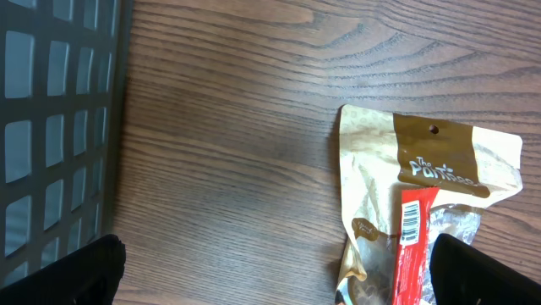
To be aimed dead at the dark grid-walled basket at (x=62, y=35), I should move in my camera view up.
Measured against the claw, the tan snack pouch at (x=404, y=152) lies right.
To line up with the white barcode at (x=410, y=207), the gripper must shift right.
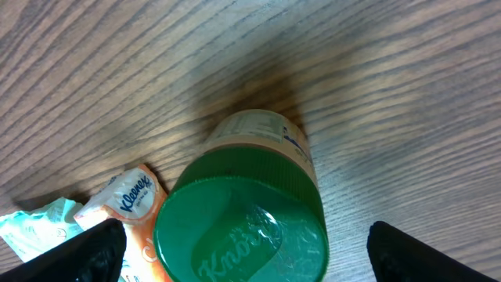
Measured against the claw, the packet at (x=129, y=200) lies left.
